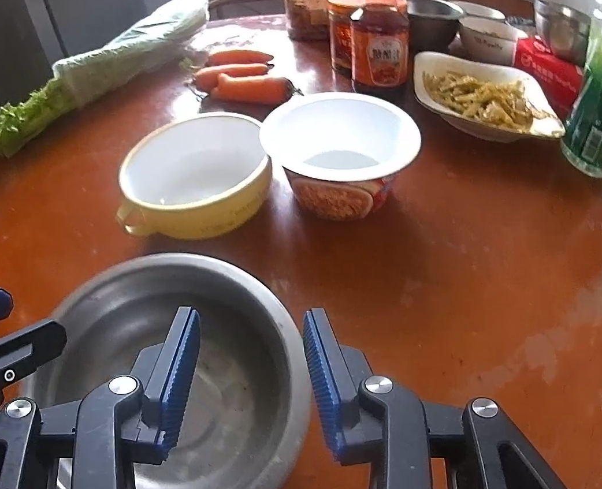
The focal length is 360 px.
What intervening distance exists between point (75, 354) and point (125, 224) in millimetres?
94

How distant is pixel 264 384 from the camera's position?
170 mm

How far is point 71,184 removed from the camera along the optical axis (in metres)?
0.306

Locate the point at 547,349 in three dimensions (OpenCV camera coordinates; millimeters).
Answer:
(156, 67, 177)

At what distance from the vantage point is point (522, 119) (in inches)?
12.08

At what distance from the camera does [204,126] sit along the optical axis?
27.3 centimetres

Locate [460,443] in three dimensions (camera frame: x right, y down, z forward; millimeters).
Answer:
(40, 48, 70)

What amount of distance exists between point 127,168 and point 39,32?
0.863 m

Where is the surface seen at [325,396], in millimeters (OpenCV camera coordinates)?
(7, 39, 86)

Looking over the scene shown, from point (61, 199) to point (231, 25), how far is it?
0.533m

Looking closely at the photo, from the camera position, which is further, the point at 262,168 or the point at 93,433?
the point at 262,168

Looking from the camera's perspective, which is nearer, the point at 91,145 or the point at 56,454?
the point at 56,454

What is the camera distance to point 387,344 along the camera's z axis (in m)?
0.193

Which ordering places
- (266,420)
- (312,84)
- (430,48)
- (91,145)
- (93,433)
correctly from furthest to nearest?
(430,48)
(312,84)
(91,145)
(266,420)
(93,433)

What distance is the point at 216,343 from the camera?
0.619 ft

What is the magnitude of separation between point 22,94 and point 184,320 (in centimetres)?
116.9

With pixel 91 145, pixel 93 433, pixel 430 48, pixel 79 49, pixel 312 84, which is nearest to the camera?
pixel 93 433

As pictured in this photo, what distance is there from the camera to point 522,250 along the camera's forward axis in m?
0.226

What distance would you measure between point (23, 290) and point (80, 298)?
11.5cm

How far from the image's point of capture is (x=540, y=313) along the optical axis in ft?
0.635

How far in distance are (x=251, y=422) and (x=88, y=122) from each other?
1.395ft

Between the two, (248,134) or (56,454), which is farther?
(248,134)

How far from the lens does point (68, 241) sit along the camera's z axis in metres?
0.256
